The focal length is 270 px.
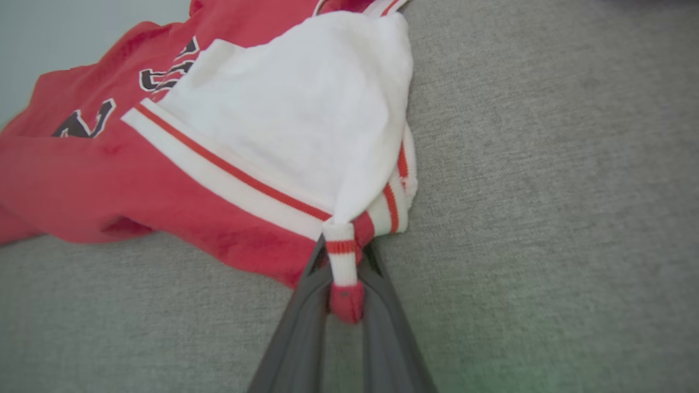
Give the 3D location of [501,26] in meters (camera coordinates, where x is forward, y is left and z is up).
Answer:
(0.128, -0.074, 0.092)

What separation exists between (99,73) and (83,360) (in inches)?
7.78

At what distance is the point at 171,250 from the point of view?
12.9 cm

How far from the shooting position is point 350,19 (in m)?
0.130

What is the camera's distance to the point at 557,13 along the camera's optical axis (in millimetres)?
122

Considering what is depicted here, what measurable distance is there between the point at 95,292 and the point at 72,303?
0.057ft

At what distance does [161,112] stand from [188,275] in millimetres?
90

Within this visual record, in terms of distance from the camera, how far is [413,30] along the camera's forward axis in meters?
0.143

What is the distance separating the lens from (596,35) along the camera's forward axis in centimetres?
11.1

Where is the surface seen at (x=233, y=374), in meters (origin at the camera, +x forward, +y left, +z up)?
(0.104, 0.044, -0.061)

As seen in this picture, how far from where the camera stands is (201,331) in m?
0.113

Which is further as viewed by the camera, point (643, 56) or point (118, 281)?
point (118, 281)

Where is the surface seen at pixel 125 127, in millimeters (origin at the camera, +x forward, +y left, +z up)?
(147, 123, 49)

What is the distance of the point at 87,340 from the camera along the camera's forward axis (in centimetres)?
12.6

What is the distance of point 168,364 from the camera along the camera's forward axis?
4.40 inches

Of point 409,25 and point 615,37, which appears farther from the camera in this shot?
point 409,25

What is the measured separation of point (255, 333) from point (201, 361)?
26 mm

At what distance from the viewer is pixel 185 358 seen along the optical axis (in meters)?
0.111

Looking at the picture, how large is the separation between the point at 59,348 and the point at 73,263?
45 mm

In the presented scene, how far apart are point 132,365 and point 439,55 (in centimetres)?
20.0

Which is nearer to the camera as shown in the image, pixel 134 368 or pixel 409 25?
pixel 134 368
